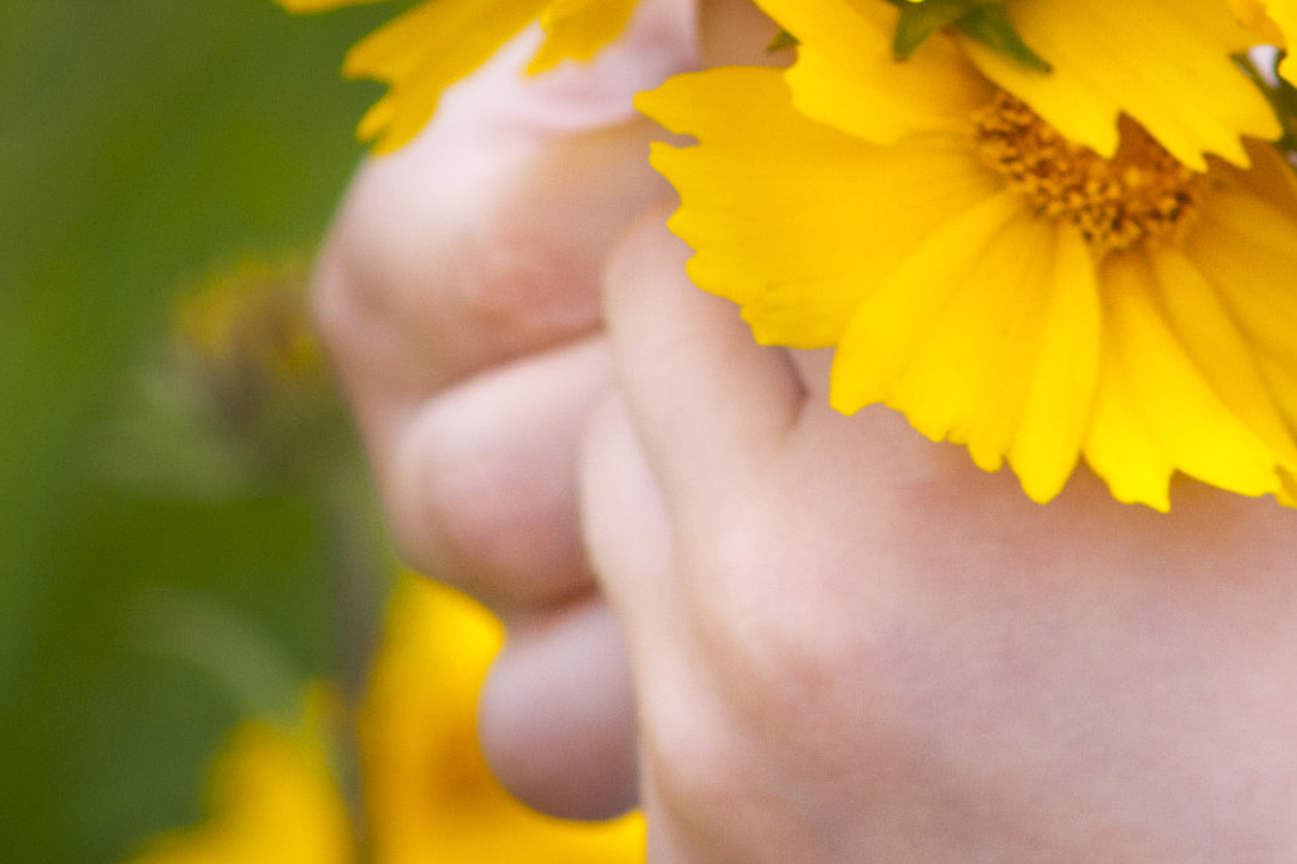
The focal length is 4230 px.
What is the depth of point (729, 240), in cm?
23.5
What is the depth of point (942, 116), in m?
0.24
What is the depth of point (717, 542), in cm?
25.9
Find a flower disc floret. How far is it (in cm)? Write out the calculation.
Pixel: (1086, 177)
Edge pixels: (978, 131), (1188, 219)
Apparent span = sqrt((1188 - 978)^2 + (219 - 131)^2) = 228 px
Actual span: about 1.3 cm
Depth = focal length * actual span / apparent span = 4230 * 1.3 / 228 = 24.1 cm
